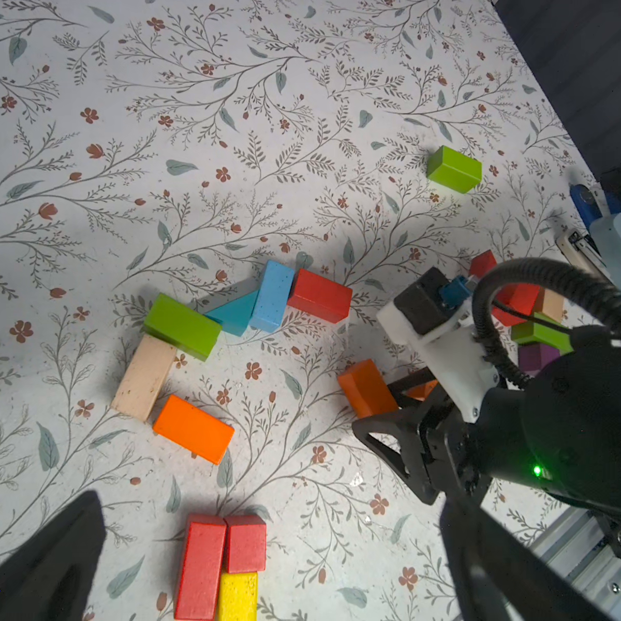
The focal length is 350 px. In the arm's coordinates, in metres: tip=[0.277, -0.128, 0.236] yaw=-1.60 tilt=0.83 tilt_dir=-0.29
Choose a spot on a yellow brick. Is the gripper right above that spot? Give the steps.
Yellow brick: pixel (237, 597)
Spot straight below the gripper: (204, 461)
Gap right in the picture: about 0.029 m
Gap up in the picture: about -0.086 m
Picture right, in the arm's axes = (cos(yaw), sin(yaw)) = (cos(-1.60), sin(-1.60)) = (-0.029, -1.000)
Picture up, in the arm's axes = (-sin(yaw), cos(yaw)) = (1.000, -0.029)
Move = gap right * picture right + gap up * picture up = 0.029 * (-0.029, -1.000) + (-0.086) * (1.000, -0.029) = (-0.087, -0.027) m
Goal = tip + move = (0.277, -0.128) + (-0.087, -0.027) = (0.190, -0.155) m
Length of the move = sqrt((-0.087)^2 + (-0.027)^2) = 0.091 m
Lined up (within 0.02 m)? 0.091 >= 0.02, so no
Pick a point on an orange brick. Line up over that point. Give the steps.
Orange brick: pixel (192, 427)
Spot straight below the gripper: (204, 461)
Gap right in the picture: about -0.012 m
Gap up in the picture: about 0.023 m
Picture right, in the arm's axes = (cos(yaw), sin(yaw)) = (cos(-1.60), sin(-1.60)) = (-0.029, -1.000)
Picture up, in the arm's axes = (-sin(yaw), cos(yaw)) = (1.000, -0.029)
Move = gap right * picture right + gap up * picture up = -0.012 * (-0.029, -1.000) + 0.023 * (1.000, -0.029) = (0.023, 0.011) m
Goal = tip + move = (0.277, -0.128) + (0.023, 0.011) = (0.300, -0.117) m
Length of the move = sqrt(0.023^2 + 0.011^2) = 0.025 m
Lined up already (within 0.02 m)? 0.025 >= 0.02, so no
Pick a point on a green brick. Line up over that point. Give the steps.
Green brick: pixel (183, 326)
Spot straight below the gripper: (204, 461)
Gap right in the picture: about -0.024 m
Gap up in the picture: about 0.098 m
Picture right, in the arm's axes = (cos(yaw), sin(yaw)) = (cos(-1.60), sin(-1.60)) = (-0.029, -1.000)
Picture up, in the arm's axes = (-sin(yaw), cos(yaw)) = (1.000, -0.029)
Move = gap right * picture right + gap up * picture up = -0.024 * (-0.029, -1.000) + 0.098 * (1.000, -0.029) = (0.099, 0.021) m
Goal = tip + move = (0.277, -0.128) + (0.099, 0.021) = (0.376, -0.107) m
Length of the move = sqrt(0.099^2 + 0.021^2) = 0.101 m
Lined up already (within 0.02 m)? 0.101 >= 0.02, so no
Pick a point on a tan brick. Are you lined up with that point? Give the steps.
Tan brick: pixel (143, 385)
Spot straight below the gripper: (204, 461)
Gap right in the picture: about -0.052 m
Gap up in the picture: about 0.053 m
Picture right, in the arm's axes = (cos(yaw), sin(yaw)) = (cos(-1.60), sin(-1.60)) = (-0.029, -1.000)
Picture up, in the arm's axes = (-sin(yaw), cos(yaw)) = (1.000, -0.029)
Move = gap right * picture right + gap up * picture up = -0.052 * (-0.029, -1.000) + 0.053 * (1.000, -0.029) = (0.055, 0.050) m
Goal = tip + move = (0.277, -0.128) + (0.055, 0.050) = (0.332, -0.078) m
Length of the move = sqrt(0.055^2 + 0.050^2) = 0.074 m
Lined up (within 0.02 m)? 0.074 >= 0.02, so no
